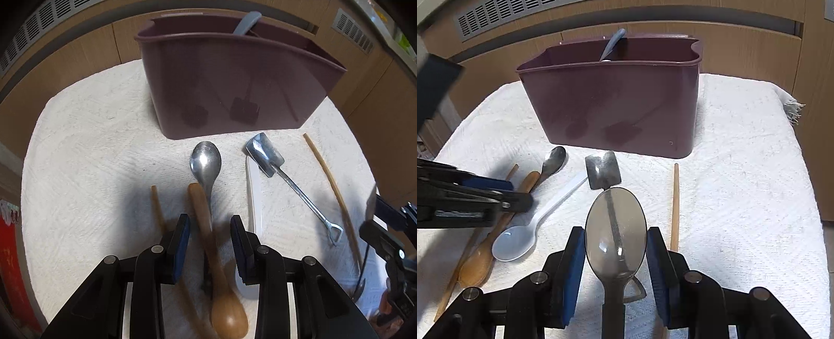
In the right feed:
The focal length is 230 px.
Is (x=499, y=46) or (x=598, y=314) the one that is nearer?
(x=598, y=314)

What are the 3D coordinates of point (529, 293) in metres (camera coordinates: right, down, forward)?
(-0.033, 0.043, 0.066)

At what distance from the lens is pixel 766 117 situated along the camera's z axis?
10.44 inches

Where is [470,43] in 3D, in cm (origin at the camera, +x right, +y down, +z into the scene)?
(-38.8, -32.5, 42.5)

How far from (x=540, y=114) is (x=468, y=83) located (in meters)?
0.493

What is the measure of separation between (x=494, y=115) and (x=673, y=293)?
41.7cm

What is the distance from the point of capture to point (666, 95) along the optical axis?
18.4 cm

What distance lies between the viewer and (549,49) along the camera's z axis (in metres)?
0.252

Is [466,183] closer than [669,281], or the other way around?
[669,281]

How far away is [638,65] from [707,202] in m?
0.128

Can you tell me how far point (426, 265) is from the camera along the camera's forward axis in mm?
173

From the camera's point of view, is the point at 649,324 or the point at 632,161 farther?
the point at 632,161

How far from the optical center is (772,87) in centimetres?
32.1

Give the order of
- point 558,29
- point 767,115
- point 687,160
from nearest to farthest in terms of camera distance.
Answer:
point 687,160, point 767,115, point 558,29

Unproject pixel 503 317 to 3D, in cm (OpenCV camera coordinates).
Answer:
(-4.3, 5.3, 6.2)

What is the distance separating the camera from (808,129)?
365 millimetres

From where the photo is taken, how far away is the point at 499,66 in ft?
1.531

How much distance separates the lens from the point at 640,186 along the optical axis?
8.58 inches

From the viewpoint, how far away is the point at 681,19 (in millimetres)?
322

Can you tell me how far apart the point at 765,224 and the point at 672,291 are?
14.1cm

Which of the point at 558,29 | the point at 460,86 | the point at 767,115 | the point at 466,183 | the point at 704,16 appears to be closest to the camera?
the point at 466,183

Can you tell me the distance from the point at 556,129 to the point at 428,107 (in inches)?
6.64

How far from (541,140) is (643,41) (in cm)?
17.8
